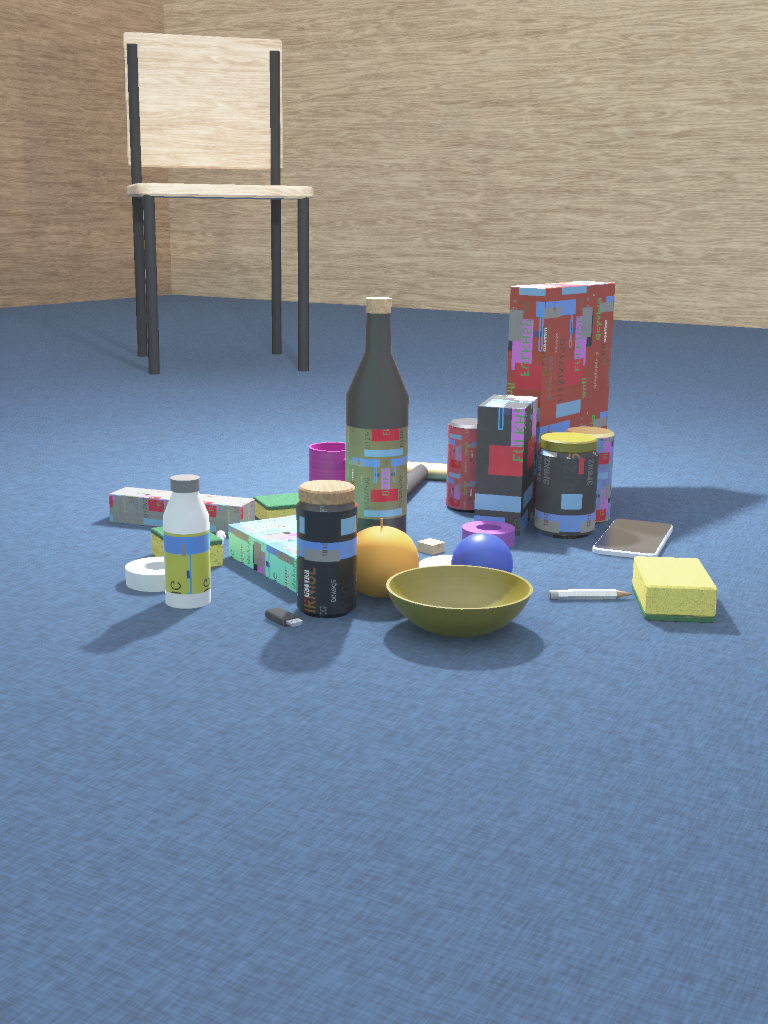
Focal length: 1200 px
**Quick sanity check: the bowl at x=459, y=594 more than 0.6 m out from the camera? (Y/N)**
Y

**Would you say the bottle at x=186, y=545 sits under 2 m away from the camera? (Y/N)**
Y

**At what distance from the camera does the plug at x=283, y=617 appear in metres? A rough figure will do. Leave out the unit.**
1.2

